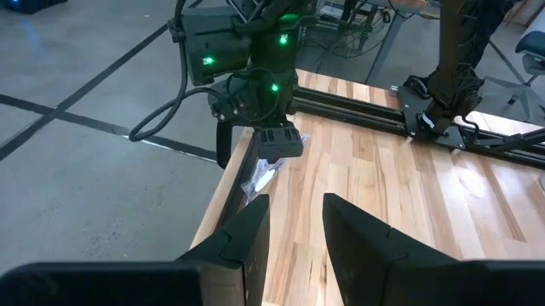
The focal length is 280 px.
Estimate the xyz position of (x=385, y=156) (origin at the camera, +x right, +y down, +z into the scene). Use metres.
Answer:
(0.230, 0.002, 0.571)

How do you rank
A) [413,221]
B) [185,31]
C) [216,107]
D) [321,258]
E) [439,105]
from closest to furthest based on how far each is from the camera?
[185,31], [216,107], [321,258], [413,221], [439,105]

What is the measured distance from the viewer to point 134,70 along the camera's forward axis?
7.133 feet

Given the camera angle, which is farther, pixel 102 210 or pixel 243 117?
pixel 102 210

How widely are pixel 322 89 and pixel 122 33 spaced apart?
258.9 centimetres

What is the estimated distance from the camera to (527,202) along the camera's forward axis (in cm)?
53.3

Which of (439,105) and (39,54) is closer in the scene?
(439,105)

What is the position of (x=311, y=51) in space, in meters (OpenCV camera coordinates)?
(0.316, -0.893, 2.354)

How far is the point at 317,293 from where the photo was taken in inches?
14.45

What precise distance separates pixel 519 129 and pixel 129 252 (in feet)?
4.781

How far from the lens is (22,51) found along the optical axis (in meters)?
2.163

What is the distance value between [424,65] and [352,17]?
0.871 m

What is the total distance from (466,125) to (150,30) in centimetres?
285.3

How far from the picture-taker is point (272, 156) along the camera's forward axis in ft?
1.104

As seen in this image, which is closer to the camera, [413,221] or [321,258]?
[321,258]

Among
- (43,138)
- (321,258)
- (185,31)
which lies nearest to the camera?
(185,31)

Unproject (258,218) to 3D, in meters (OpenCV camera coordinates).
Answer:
(-0.005, 0.018, 0.081)

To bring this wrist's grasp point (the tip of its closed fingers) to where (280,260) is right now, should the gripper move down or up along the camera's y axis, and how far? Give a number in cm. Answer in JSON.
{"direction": "down", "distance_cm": 13.0}

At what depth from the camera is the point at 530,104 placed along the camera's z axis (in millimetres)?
2349

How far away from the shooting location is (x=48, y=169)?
1.453 m

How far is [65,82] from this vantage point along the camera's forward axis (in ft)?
6.445

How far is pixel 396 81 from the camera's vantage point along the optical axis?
2.464 m

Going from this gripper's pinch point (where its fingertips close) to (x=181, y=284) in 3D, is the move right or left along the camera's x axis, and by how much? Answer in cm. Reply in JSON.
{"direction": "left", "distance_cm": 2.2}

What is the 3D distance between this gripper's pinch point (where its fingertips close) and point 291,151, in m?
0.227

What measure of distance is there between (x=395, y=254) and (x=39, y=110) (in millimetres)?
2288

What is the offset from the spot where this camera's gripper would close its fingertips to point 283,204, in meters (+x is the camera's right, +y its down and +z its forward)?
(0.005, 0.062, 0.348)

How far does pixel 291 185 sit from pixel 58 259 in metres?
1.222
